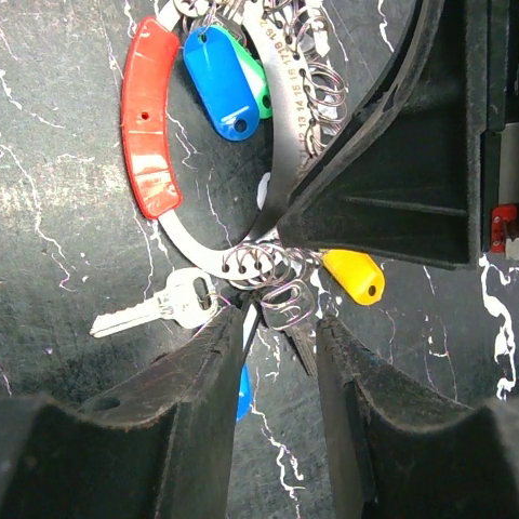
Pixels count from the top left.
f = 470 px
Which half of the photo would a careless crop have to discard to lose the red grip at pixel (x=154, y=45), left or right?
Left.
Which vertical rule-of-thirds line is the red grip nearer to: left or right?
Left.
